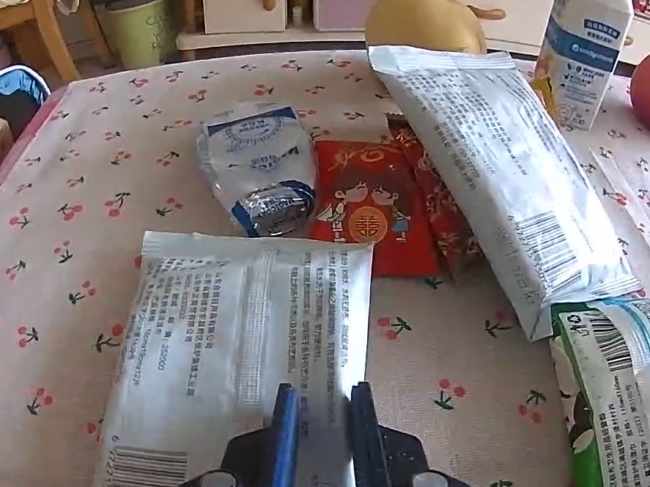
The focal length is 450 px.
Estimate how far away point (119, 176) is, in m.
0.227
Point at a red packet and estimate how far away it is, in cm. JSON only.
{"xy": [369, 194], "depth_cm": 18.9}
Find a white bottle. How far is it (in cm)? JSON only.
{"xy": [589, 22], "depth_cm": 20.9}
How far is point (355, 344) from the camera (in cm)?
13.8
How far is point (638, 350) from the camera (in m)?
0.130
